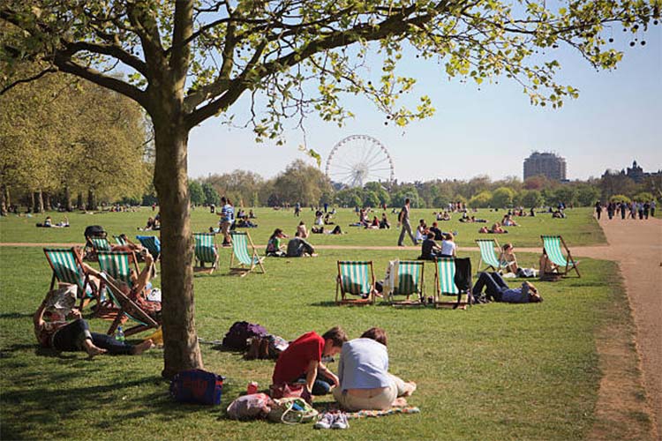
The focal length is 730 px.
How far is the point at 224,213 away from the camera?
26781 mm

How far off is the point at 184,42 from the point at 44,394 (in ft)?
11.7

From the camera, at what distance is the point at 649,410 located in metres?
6.32

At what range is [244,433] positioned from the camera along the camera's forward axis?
5660 millimetres

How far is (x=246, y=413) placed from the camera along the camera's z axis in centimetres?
604

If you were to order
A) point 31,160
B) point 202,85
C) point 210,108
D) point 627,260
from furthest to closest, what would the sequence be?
point 31,160 > point 627,260 > point 202,85 > point 210,108

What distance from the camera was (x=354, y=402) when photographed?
6191 mm

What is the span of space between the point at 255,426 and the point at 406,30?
396 cm

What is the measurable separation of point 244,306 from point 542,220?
4934 cm

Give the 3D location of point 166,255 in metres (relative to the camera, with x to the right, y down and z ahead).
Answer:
(-1.62, 0.34, 7.18)

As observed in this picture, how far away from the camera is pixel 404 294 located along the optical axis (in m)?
12.7

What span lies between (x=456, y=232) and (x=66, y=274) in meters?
28.8

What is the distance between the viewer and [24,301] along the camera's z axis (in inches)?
488

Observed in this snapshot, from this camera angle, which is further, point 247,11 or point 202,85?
point 202,85

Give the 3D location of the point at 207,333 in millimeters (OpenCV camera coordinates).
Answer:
(-1654, 1523, 9766)

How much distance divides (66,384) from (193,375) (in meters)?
1.53

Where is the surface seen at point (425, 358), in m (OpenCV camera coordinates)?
(1.08, 1.59, 8.38)

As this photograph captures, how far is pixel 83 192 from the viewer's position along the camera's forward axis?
74.0 m

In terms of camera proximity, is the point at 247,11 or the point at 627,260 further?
the point at 627,260

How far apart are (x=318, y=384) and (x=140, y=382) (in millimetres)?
1780

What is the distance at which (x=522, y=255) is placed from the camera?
23906 mm

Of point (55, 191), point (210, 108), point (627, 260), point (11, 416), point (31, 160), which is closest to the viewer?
point (11, 416)

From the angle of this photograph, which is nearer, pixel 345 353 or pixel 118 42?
pixel 345 353
